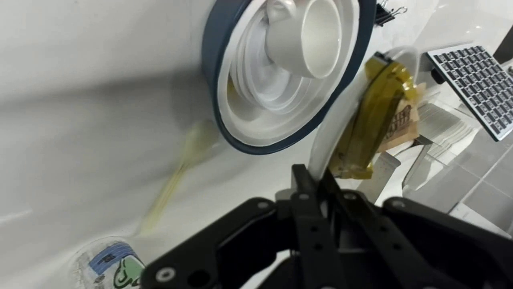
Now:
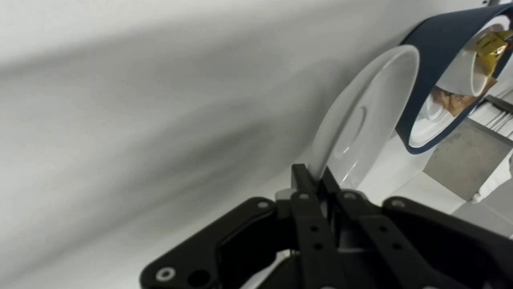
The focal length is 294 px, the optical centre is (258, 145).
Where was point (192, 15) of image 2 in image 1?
out of view
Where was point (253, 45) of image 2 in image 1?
out of view
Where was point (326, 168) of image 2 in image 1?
on the gripper
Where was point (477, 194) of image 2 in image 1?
hidden
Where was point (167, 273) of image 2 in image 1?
on the gripper
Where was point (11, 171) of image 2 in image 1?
out of view
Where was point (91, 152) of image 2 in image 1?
out of view
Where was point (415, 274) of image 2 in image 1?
on the gripper
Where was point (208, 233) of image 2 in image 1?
on the gripper
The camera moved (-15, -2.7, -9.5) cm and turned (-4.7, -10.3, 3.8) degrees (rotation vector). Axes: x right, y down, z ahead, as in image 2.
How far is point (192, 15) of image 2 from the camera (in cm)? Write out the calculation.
Match in image 1: out of view, so can't triangulate
Depth ≈ 17.5 cm
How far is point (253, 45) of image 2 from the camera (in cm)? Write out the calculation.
Match in image 1: out of view, so can't triangulate
Depth ≈ 21.2 cm
